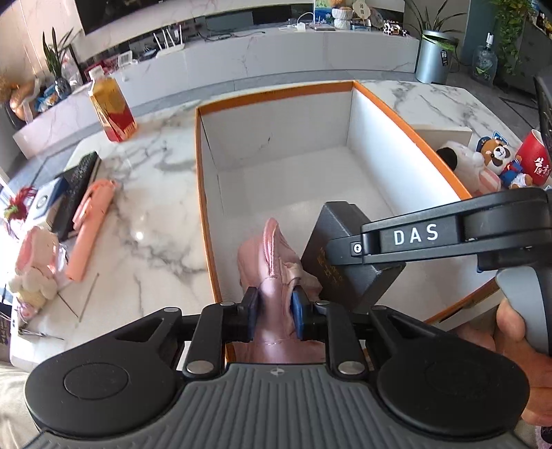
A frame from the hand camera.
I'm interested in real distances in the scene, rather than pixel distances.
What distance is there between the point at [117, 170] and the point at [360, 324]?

Roughly 0.475 meters.

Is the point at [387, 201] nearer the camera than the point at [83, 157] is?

Yes.

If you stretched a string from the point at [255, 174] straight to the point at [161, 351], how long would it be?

Roughly 0.308 meters.

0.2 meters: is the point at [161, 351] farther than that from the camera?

No.

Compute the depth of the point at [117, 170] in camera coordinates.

Roughly 0.403 meters.

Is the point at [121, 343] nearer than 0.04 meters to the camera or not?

No.

